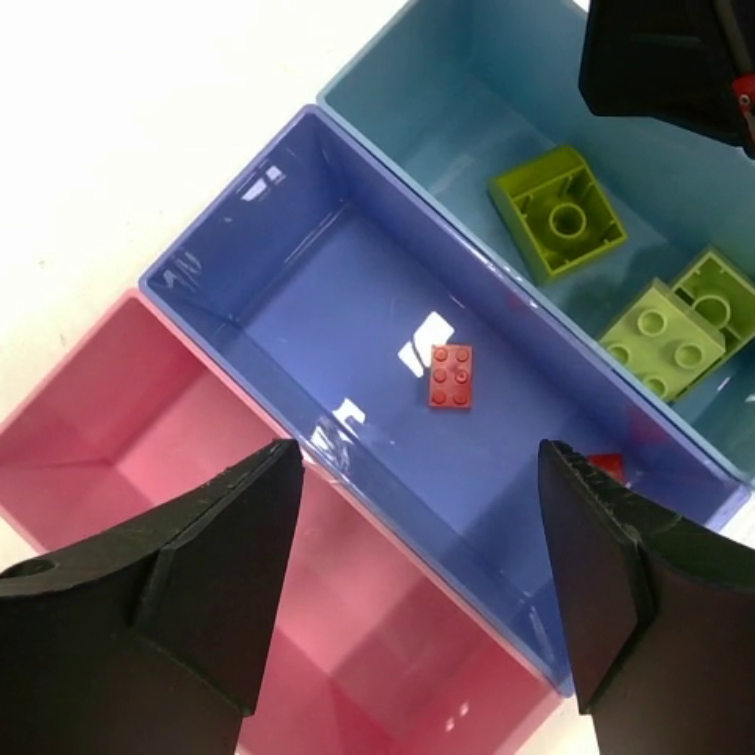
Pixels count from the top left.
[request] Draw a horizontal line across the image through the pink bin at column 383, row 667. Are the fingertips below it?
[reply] no
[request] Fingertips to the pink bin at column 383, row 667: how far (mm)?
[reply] 121 mm
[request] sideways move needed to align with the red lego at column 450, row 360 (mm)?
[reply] right by 11 mm
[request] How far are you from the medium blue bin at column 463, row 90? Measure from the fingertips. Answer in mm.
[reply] 158 mm
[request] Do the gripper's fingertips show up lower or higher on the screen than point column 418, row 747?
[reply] higher
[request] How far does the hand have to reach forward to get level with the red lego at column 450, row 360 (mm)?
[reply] 70 mm
